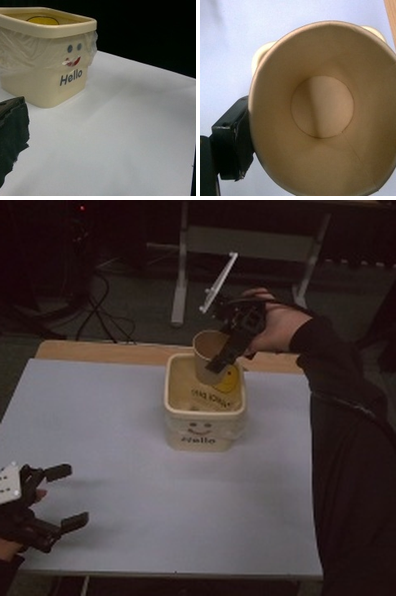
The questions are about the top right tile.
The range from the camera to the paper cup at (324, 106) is 14.9 cm.
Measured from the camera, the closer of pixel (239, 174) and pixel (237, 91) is pixel (239, 174).
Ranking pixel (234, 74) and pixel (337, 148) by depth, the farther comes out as pixel (234, 74).
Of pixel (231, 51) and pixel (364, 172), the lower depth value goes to pixel (364, 172).
